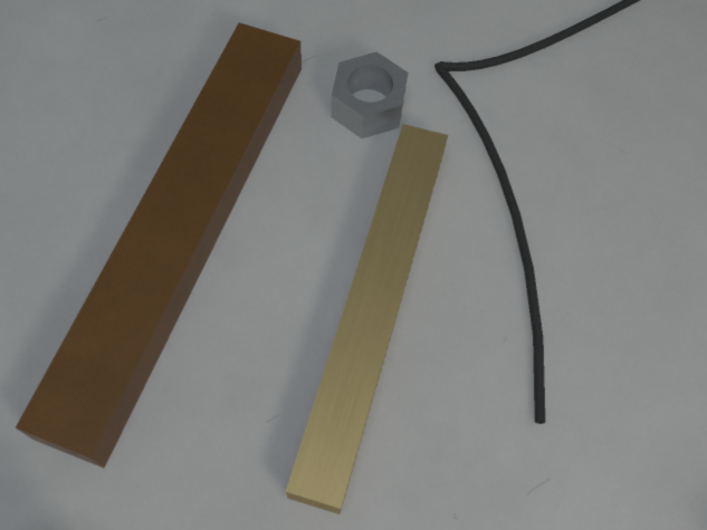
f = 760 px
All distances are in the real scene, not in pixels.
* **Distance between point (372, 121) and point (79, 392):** 171 millimeters
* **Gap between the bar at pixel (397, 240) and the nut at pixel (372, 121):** 8 millimeters
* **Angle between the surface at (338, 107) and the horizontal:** 89 deg
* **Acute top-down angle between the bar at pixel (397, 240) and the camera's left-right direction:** 74 deg
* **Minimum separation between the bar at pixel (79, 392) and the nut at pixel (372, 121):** 20 millimeters
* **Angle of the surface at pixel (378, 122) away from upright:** 0 deg
